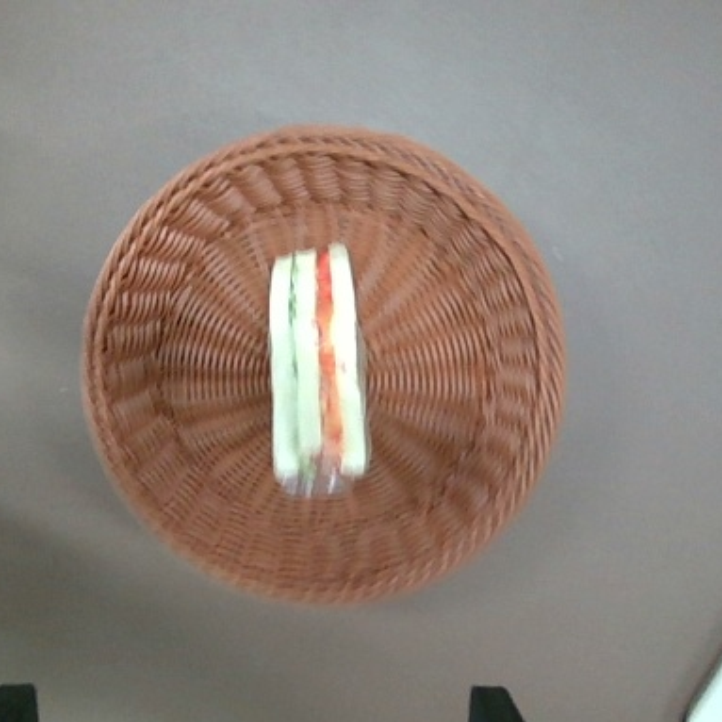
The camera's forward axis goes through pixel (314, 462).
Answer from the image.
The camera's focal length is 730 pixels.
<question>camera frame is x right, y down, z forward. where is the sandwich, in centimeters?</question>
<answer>(0.2, -4.0, 39.7)</answer>
